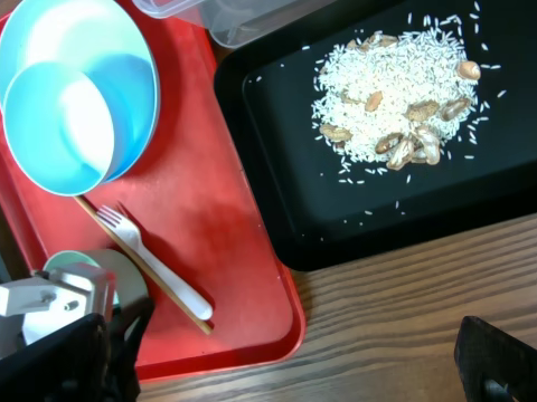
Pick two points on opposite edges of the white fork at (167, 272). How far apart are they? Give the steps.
Physical size ≈ 16.0 cm
Edges: (102, 207), (210, 315)
Size in pixels = √((210 - 102)² + (315 - 207)²) = 153 px
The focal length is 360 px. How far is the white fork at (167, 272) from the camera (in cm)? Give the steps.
Depth = focal length · physical size / size in pixels = 360 · 16.0 / 153 = 37.6 cm
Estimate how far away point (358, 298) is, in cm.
33.6
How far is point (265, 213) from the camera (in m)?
0.308
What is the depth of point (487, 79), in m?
0.271
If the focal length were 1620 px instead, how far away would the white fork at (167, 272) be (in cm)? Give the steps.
Depth = focal length · physical size / size in pixels = 1620 · 16.0 / 153 = 169.4 cm
